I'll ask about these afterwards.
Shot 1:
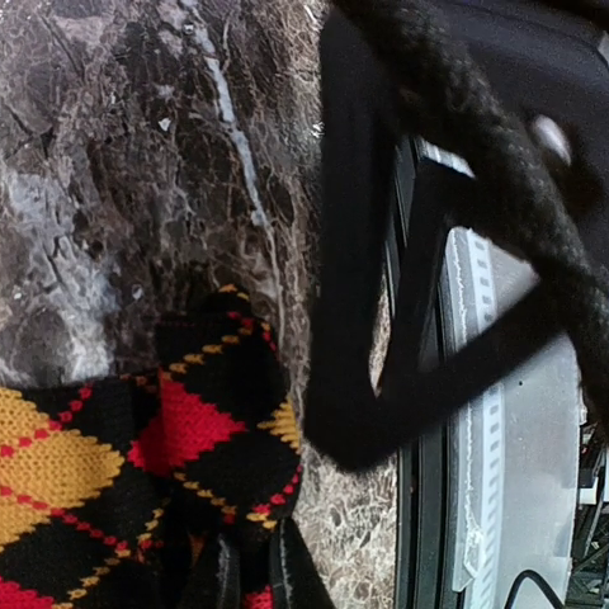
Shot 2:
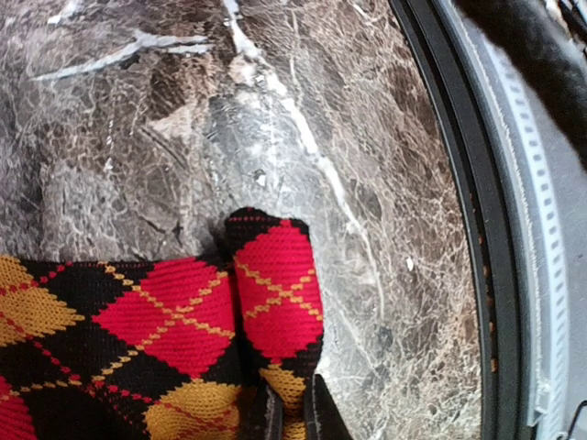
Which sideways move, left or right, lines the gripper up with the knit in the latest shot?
Left.
